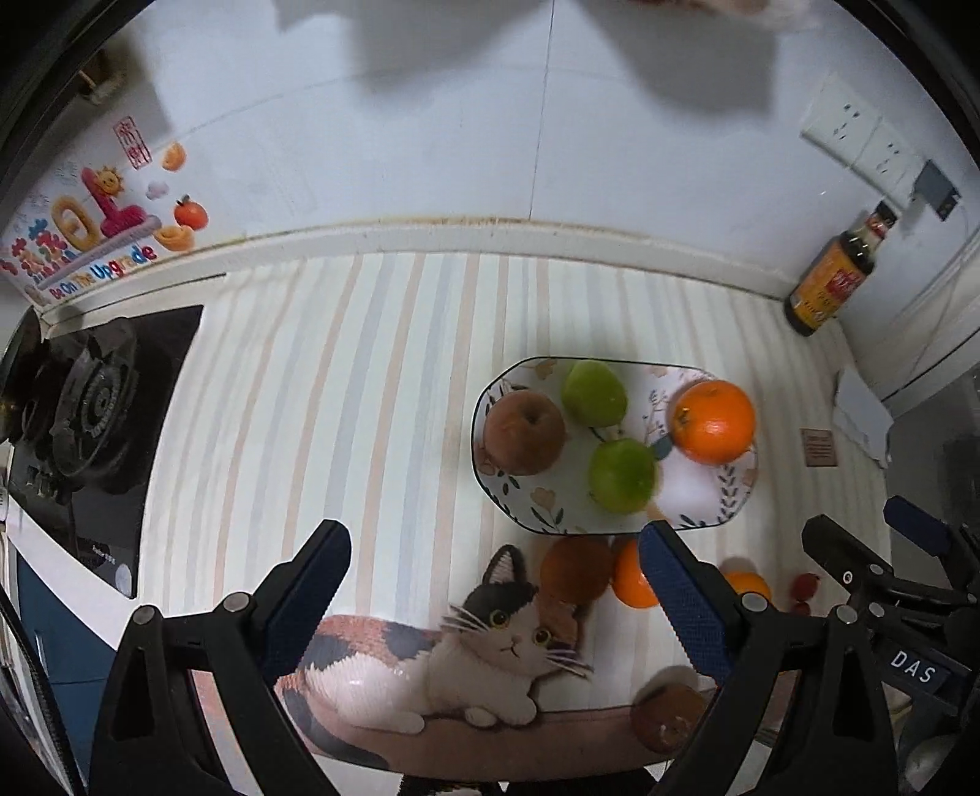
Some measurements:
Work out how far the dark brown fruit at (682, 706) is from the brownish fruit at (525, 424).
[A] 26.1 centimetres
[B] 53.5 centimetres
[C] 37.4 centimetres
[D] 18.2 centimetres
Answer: A
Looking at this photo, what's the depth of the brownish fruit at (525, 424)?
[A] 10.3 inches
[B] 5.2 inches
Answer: A
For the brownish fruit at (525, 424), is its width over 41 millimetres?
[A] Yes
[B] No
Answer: A
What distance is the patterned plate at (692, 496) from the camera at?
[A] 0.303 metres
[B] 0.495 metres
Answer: A
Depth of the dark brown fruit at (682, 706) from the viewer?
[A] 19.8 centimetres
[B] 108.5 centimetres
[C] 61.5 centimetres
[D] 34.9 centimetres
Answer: A
